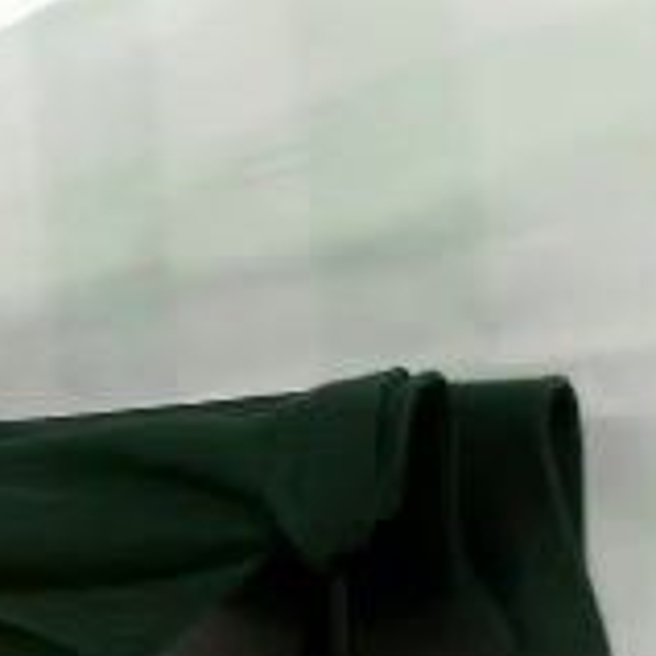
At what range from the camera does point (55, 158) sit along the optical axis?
0.256 meters

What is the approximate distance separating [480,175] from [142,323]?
3.74 inches

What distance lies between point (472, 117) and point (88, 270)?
0.359 feet

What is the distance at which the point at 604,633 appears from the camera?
0.184m

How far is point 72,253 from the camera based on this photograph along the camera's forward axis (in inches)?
9.97

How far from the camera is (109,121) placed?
0.812 ft

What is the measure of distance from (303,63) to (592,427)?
10.5 cm

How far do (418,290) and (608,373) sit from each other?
0.044 m

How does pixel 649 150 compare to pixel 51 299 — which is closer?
pixel 649 150

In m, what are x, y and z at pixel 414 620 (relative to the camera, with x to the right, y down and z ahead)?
(0.014, 0.046, 0.146)

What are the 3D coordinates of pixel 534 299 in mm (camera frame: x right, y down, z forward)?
(42, -6, 195)

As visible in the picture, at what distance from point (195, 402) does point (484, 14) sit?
0.111 meters

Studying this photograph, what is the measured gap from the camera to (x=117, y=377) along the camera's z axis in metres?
0.246

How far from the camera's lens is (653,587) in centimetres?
18.2

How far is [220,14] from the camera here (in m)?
0.232

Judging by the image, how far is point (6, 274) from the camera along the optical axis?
0.265 m

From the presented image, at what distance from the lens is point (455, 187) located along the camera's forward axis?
8.00 inches

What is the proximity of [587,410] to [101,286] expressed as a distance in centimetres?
12.9

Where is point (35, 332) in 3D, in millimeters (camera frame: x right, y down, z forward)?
(-81, 1, 259)

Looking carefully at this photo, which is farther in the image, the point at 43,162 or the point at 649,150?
the point at 43,162
